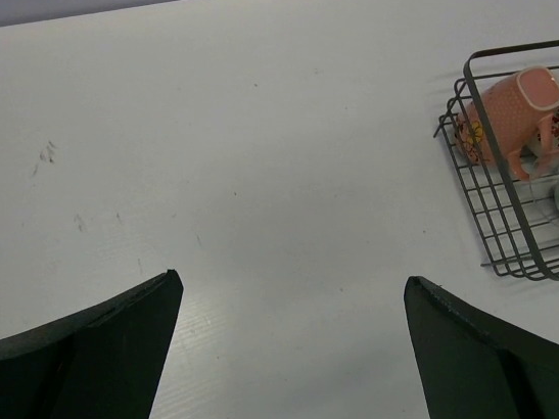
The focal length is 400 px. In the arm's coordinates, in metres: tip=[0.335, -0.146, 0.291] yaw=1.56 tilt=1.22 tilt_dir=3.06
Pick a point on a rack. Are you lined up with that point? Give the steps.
Rack: at (493, 243)
Where the gripper would land if lowered straight down: (253, 337)
Gap right in the picture: about 0.284 m
Gap up in the picture: about 0.117 m
Picture right, in the arm's axes = (cos(yaw), sin(yaw)) = (cos(1.56), sin(1.56)) = (0.011, 1.000)
Picture up, in the arm's axes = (-sin(yaw), cos(yaw)) = (-1.000, 0.011)
Move = gap right * picture right + gap up * picture up = 0.284 * (0.011, 1.000) + 0.117 * (-1.000, 0.011) = (-0.114, 0.285) m
Target = tip + move = (0.335, -0.146) + (-0.114, 0.285) = (0.221, 0.139) m
Distance to move = sqrt((-0.114)^2 + 0.285^2) = 0.307 m
Lined up (within 0.02 m)? 0.307 >= 0.02, so no
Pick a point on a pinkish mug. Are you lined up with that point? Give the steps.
Pinkish mug: at (514, 109)
Where the gripper would land if lowered straight down: (253, 337)
Gap right in the picture: about 0.247 m
Gap up in the picture: about 0.223 m
Picture right, in the arm's axes = (cos(yaw), sin(yaw)) = (cos(1.56), sin(1.56)) = (0.011, 1.000)
Picture up, in the arm's axes = (-sin(yaw), cos(yaw)) = (-1.000, 0.011)
Move = gap right * picture right + gap up * picture up = 0.247 * (0.011, 1.000) + 0.223 * (-1.000, 0.011) = (-0.220, 0.249) m
Target = tip + move = (0.335, -0.146) + (-0.220, 0.249) = (0.115, 0.103) m
Distance to move = sqrt((-0.220)^2 + 0.249^2) = 0.332 m
Lined up (within 0.02 m)? 0.332 >= 0.02, so no
